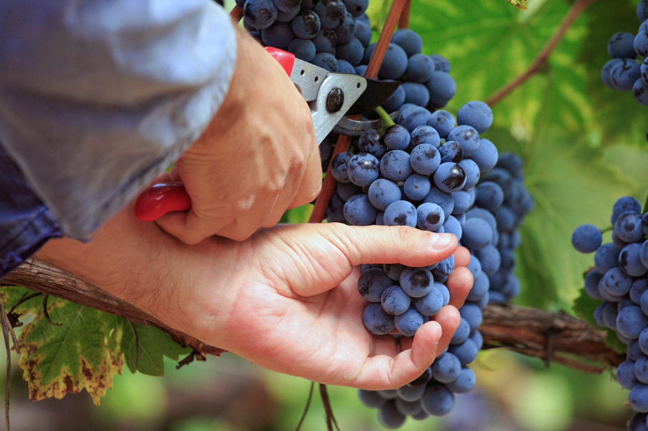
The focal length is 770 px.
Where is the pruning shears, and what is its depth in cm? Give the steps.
Location: (323, 115)
Opposite edges: (135, 212), (397, 81)
Size in pixels = √((397 - 135)² + (212 - 81)²) = 293 px
Actual size ≈ 15.1 cm
Distance = focal length × actual size / size in pixels = 770 × 15.1 / 293 = 39.7 cm
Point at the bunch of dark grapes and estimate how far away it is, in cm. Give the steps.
Location: (433, 202)
Opposite edges: (428, 415), (435, 111)
Size in pixels = √((435 - 428)² + (415 - 111)²) = 304 px
Actual size ≈ 15.9 cm
Distance = focal length × actual size / size in pixels = 770 × 15.9 / 304 = 40.3 cm
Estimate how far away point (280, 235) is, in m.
0.403
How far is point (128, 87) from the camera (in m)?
0.280
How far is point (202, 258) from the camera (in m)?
0.390
